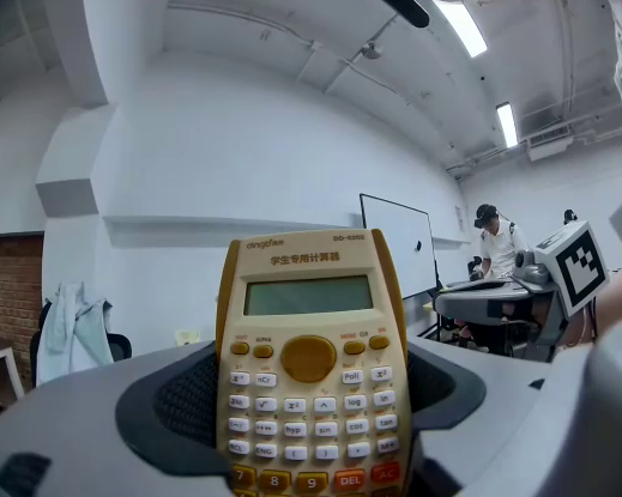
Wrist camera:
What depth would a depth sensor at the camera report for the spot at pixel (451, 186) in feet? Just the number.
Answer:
10.3
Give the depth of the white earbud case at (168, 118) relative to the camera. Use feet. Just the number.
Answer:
can't see any white earbud case
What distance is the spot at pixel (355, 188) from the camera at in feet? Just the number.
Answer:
5.1
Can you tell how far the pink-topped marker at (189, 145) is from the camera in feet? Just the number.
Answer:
not in this picture
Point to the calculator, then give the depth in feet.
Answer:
(311, 398), 0.2 feet
